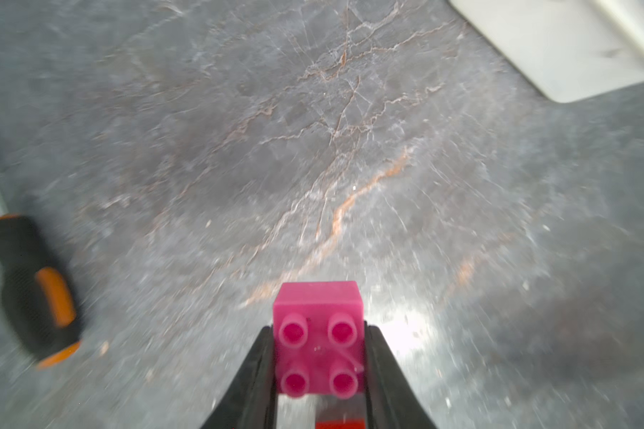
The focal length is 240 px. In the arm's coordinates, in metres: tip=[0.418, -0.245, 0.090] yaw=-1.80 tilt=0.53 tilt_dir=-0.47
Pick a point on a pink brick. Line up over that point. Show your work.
Pink brick: pixel (317, 309)
Where the gripper would land: (317, 344)
Offset right in the picture ≈ -0.001 m
Offset up in the picture ≈ 0.018 m
Picture right, in the arm's axes = (cos(yaw), sin(yaw)) = (cos(-1.80), sin(-1.80)) = (-0.227, -0.974)
Picture up, in the arm's axes = (-sin(yaw), cos(yaw)) = (0.974, -0.227)
Move = offset right * picture right + offset up * picture up = -0.001 * (-0.227, -0.974) + 0.018 * (0.974, -0.227) = (0.018, -0.003) m
Goal = tip + move = (0.418, -0.245) + (0.018, -0.003) = (0.436, -0.248) m
Distance to move = sqrt(0.018^2 + (-0.003)^2) = 0.018 m
Already lined up (within 0.02 m)? 0.018 < 0.02, so yes
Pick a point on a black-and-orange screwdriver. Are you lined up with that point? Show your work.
Black-and-orange screwdriver: pixel (36, 297)
Where the gripper would land: (317, 344)
Offset right in the picture ≈ -0.140 m
Offset up in the picture ≈ 0.010 m
Picture right, in the arm's axes = (cos(yaw), sin(yaw)) = (cos(-1.80), sin(-1.80)) = (-0.227, -0.974)
Picture up, in the arm's axes = (-sin(yaw), cos(yaw)) = (0.974, -0.227)
Move = offset right * picture right + offset up * picture up = -0.140 * (-0.227, -0.974) + 0.010 * (0.974, -0.227) = (0.042, 0.134) m
Goal = tip + move = (0.418, -0.245) + (0.042, 0.134) = (0.460, -0.111) m
Distance to move = sqrt(0.042^2 + 0.134^2) = 0.140 m
Lined up (within 0.02 m)? 0.140 >= 0.02, so no
